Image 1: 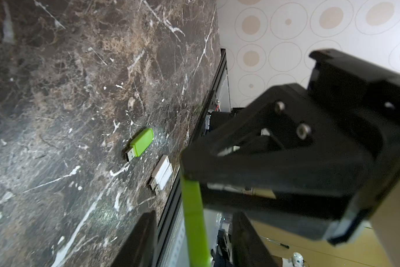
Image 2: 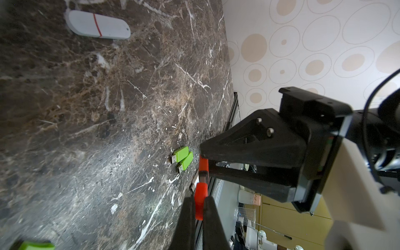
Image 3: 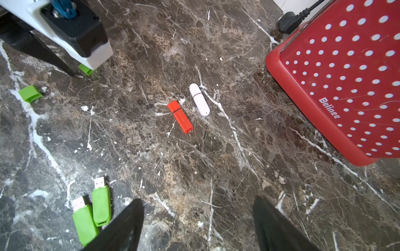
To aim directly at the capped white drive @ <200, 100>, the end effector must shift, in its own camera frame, up.
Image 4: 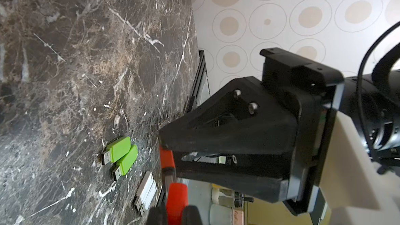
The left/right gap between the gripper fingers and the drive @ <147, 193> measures 4 cm left.
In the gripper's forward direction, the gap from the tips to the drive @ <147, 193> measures 17 cm.
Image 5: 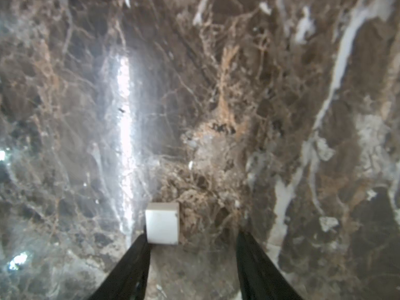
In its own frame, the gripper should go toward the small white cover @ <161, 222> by 2 cm left and 1 cm up.
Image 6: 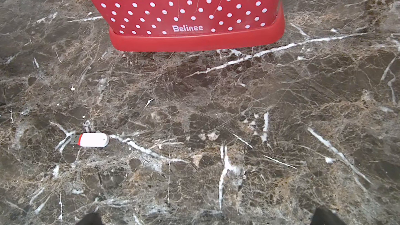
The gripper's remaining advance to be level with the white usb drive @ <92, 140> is 19 cm.
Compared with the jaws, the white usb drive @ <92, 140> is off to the left.
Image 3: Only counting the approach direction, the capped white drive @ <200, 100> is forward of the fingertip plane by 18 cm.
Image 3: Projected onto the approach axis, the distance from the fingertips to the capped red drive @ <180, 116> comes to 15 cm.
